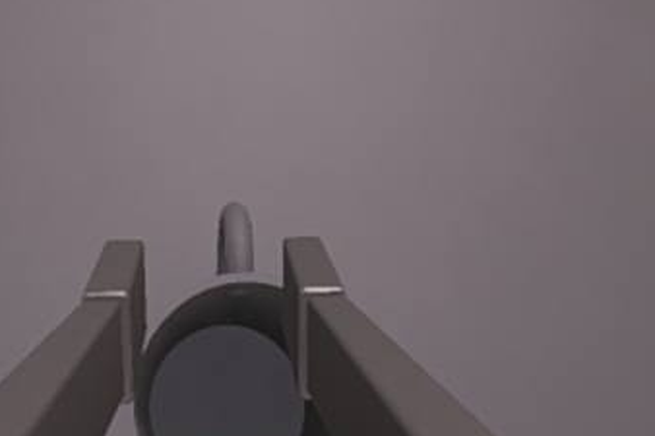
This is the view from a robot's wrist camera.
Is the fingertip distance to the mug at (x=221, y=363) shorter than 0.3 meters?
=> yes
